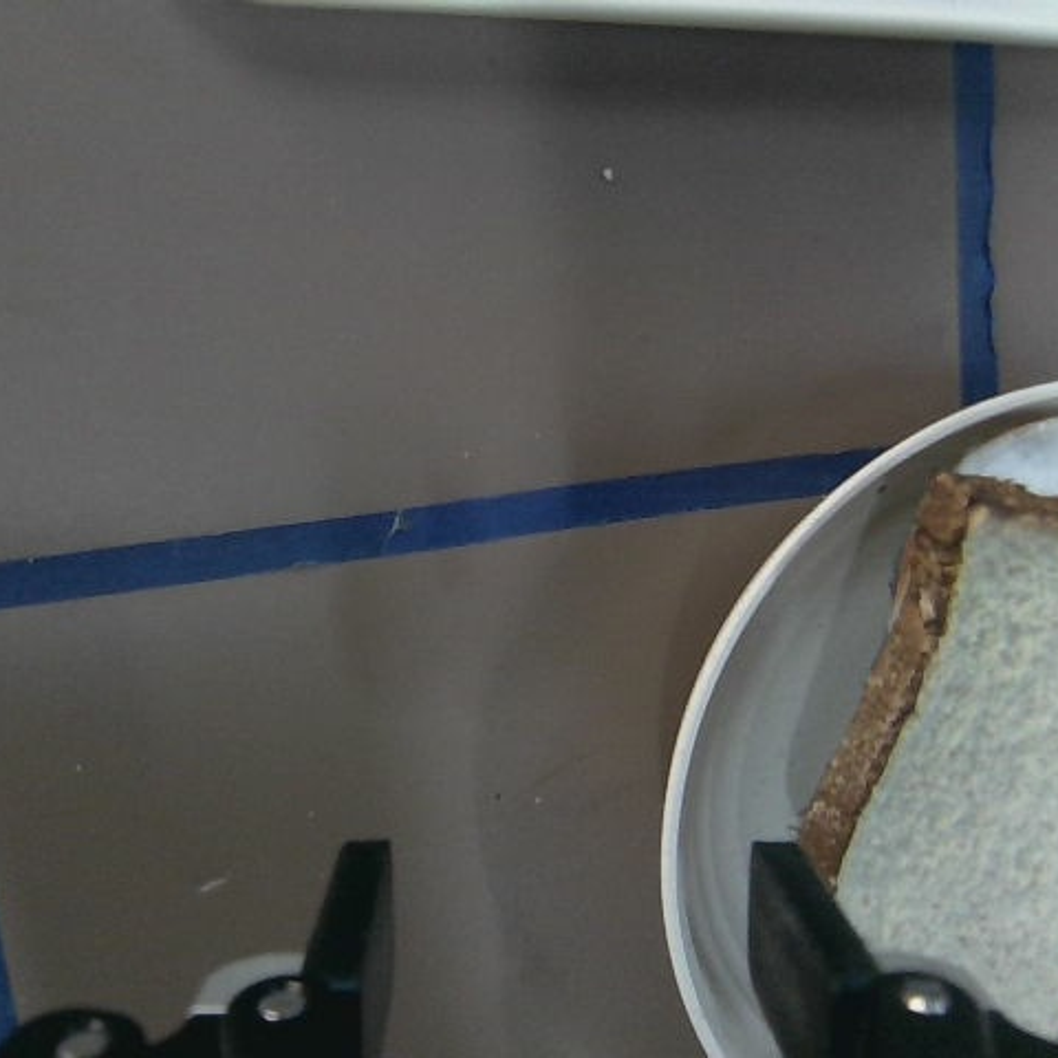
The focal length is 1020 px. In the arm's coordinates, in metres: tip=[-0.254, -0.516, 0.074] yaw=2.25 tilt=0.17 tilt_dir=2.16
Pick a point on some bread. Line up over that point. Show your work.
Bread: pixel (995, 827)
Where the gripper would land: (490, 743)
Error right in the image ≈ 0.099 m
Error up in the image ≈ -0.013 m
Image right, in the arm's axes = (cos(yaw), sin(yaw)) = (cos(2.25), sin(2.25)) = (-0.628, 0.778)
Image up, in the arm's axes = (-sin(yaw), cos(yaw)) = (-0.778, -0.628)
Move = error right × image right + error up × image up = 0.099 × (-0.628, 0.778) + (-0.013) × (-0.778, -0.628) = (-0.052, 0.085) m
New position = tip + move = (-0.254, -0.516) + (-0.052, 0.085) = (-0.306, -0.431) m
Length of the move = √((-0.052)² + 0.085²) = 0.100 m
Already lined up (within 0.02 m)? 0.100 ≥ 0.02, so no
